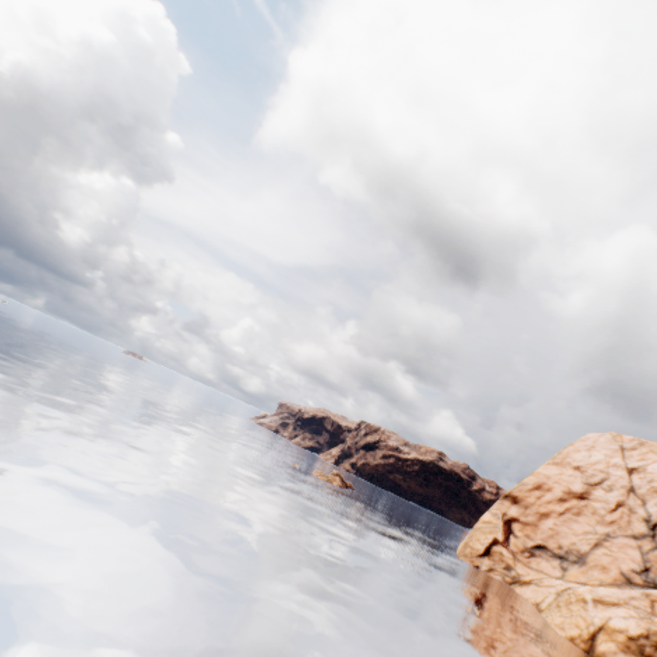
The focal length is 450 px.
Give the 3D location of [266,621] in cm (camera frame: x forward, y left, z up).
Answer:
(1781, 255, -1238)

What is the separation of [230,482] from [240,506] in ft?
25.5

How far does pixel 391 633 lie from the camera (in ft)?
70.8

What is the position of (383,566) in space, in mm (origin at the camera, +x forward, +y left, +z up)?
(34639, -4548, -19756)

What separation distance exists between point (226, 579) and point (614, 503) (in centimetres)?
6277

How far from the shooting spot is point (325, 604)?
22030 mm

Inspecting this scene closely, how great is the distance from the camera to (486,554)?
55280 millimetres

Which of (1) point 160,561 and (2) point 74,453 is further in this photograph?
(2) point 74,453

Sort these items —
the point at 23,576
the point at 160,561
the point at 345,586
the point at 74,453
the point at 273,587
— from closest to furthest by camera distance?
the point at 23,576 → the point at 160,561 → the point at 273,587 → the point at 345,586 → the point at 74,453

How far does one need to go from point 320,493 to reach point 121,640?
160 feet

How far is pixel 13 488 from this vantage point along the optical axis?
21102 millimetres

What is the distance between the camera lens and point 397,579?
32.5m

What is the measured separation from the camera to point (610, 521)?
58.2m

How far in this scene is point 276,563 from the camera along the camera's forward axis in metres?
25.1

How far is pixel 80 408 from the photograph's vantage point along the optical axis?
47480 mm

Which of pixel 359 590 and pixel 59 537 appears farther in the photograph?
pixel 359 590

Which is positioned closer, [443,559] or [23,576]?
[23,576]

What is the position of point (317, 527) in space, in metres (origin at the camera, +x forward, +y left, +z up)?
(38.79, 0.91, -18.15)

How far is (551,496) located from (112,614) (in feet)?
220

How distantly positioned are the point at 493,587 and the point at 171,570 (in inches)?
1612

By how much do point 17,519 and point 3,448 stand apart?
938cm

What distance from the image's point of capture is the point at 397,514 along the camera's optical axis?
73.5 meters

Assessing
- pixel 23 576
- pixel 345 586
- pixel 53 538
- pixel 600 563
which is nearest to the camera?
pixel 23 576
